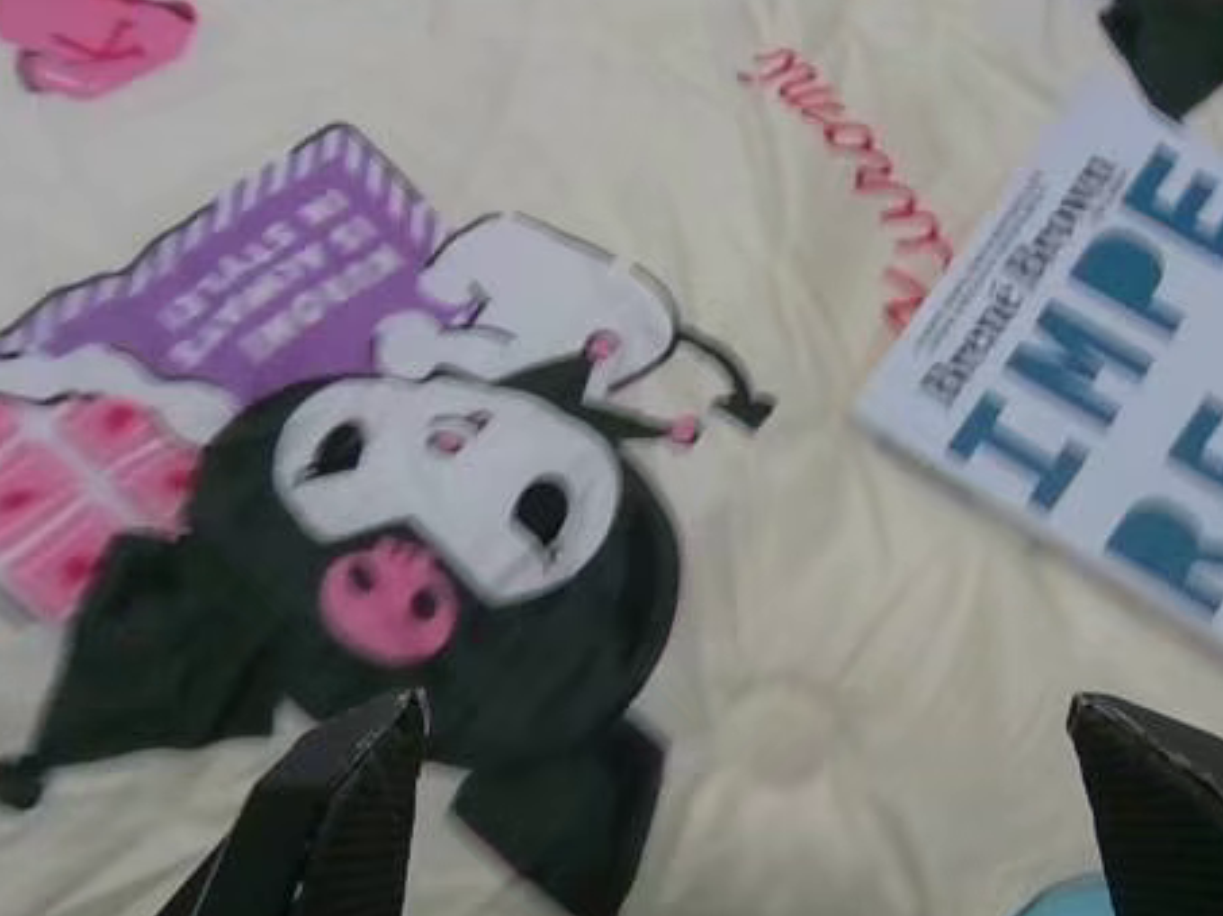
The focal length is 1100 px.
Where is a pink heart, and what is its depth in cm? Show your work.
Position in the image: (90, 33)
Edge pixels: (4, 37), (187, 37)
Span in the image = 187 - 4 = 183 px
Physical span ≈ 6.6 cm
Distance = focal length · physical span / span in the image = 1100 · 6.6 / 183 = 39.7 cm
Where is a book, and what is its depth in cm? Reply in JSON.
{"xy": [1205, 382], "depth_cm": 35.7}
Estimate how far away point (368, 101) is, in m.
0.412
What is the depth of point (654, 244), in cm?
39.3
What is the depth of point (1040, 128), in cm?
43.0
